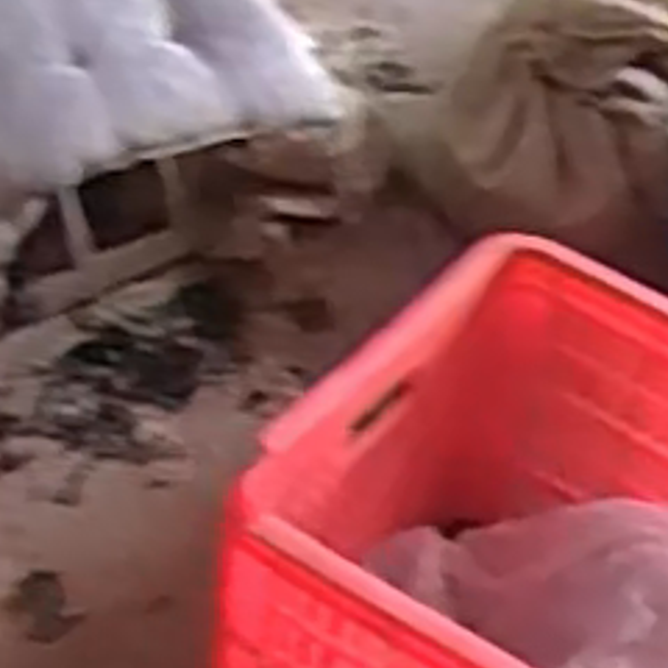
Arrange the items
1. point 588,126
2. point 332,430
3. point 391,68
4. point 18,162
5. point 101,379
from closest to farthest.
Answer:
point 332,430 < point 18,162 < point 101,379 < point 588,126 < point 391,68

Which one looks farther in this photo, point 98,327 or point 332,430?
point 98,327

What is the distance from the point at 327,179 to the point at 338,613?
800 mm

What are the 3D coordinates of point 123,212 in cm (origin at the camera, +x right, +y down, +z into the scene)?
(-20.5, -11.8, 167.3)

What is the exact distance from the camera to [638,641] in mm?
1108

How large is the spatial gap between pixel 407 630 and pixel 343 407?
6.89 inches

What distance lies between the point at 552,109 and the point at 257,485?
0.813m

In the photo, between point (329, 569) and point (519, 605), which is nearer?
point (329, 569)

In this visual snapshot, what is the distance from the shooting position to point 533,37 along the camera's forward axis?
1686 mm

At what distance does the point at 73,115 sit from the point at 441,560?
18.49 inches

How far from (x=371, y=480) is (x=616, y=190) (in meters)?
0.657

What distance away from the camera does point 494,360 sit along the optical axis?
1250 mm

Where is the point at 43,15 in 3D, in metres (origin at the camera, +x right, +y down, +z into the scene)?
(-0.245, -0.268, 1.448)

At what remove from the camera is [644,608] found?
111.9 cm

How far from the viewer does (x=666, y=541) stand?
1.183 meters

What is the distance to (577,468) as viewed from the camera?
49.48 inches

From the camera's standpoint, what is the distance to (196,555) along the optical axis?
1.359 m

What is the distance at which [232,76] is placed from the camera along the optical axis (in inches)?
57.55

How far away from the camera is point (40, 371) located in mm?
1499

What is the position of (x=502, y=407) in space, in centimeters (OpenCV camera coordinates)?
(12.6, 5.5, 126.1)

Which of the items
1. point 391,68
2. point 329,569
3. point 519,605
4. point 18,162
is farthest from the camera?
point 391,68

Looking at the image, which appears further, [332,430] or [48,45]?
[48,45]

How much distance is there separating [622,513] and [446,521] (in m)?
0.147
